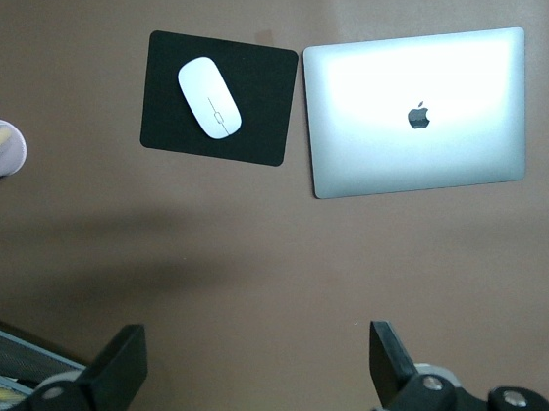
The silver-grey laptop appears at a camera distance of 528 millimetres.
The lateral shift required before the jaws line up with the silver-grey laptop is 186 millimetres right.
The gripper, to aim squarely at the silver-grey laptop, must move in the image up.
